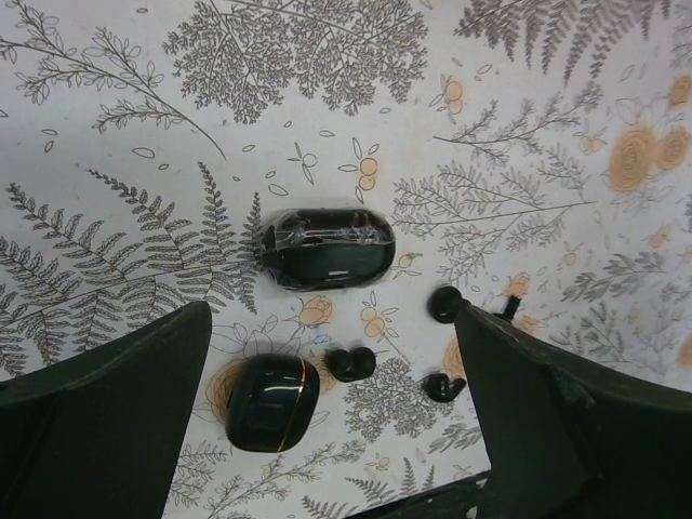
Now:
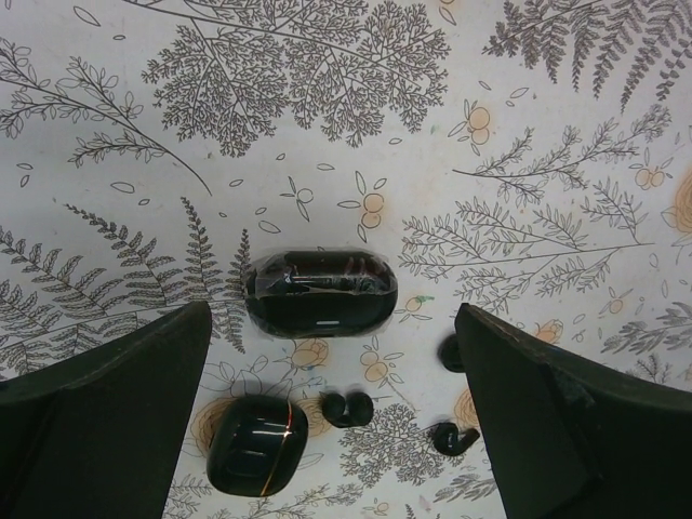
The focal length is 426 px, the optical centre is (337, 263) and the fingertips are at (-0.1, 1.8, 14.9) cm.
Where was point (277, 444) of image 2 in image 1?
[293, 399]
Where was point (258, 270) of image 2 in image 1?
[276, 225]
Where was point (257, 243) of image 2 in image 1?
[268, 206]
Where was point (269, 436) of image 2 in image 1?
[285, 391]
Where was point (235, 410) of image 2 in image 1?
[249, 370]
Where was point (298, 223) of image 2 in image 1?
[304, 186]
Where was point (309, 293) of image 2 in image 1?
[322, 244]
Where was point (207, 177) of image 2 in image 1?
[222, 143]
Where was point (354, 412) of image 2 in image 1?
[358, 365]
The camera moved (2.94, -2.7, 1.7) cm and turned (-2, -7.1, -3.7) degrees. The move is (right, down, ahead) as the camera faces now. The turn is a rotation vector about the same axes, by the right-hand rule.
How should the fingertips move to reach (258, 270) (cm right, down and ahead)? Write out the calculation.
In image 1: (276, 225)
Lens distortion: small
Without the rotation = (276, 225) rotated by (2, 7.1, 3.7) degrees = (332, 208)
Shift in x = 332 - 258 = 74 px
Pixels from centre = 332 - 337 = -5 px
Depth = (focal length * move right - pixels from centre * move ahead) / shift = (426 * 2.94 - (-5) * 1.7) / 74 = (1252.44 - (-8.5)) / 74 = 1260.94 / 74 = 17.0 cm
Right of the camera = (x - centre x) * depth / focal length = (258 - 337) * 17.0 / 426 = -3.2 cm
Down from the camera = (y - centre y) * depth / focal length = (270 - 263) * 17.0 / 426 = 0.3 cm
From the fingertips = (right, down, depth) - fingertips = (-3.2, 0.3, 17.0) - (-0.1, 1.8, 14.9) = (-3.1, -1.5, 2.1) cm
Would closing now pinch that exact spot? no
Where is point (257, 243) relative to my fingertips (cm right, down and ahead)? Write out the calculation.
In image 1: (268, 206)
Lens distortion: small
Without the rotation = (268, 206) rotated by (2, 7.1, 3.7) degrees = (325, 189)
Shift in x = 325 - 257 = 68 px
Pixels from centre = 325 - 337 = -12 px
Depth = (focal length * move right - pixels from centre * move ahead) / shift = (426 * 2.94 - (-12) * 1.7) / 68 = (1252.44 - (-20.4)) / 68 = 1272.84 / 68 = 18.7 cm
Right of the camera = (x - centre x) * depth / focal length = (257 - 337) * 18.7 / 426 = -3.5 cm
Down from the camera = (y - centre y) * depth / focal length = (243 - 263) * 18.7 / 426 = -0.9 cm
From the fingertips = (right, down, depth) - fingertips = (-3.5, -0.9, 18.7) - (-0.1, 1.8, 14.9) = (-3.4, -2.7, 3.8) cm
Would closing now pinch that exact spot? no
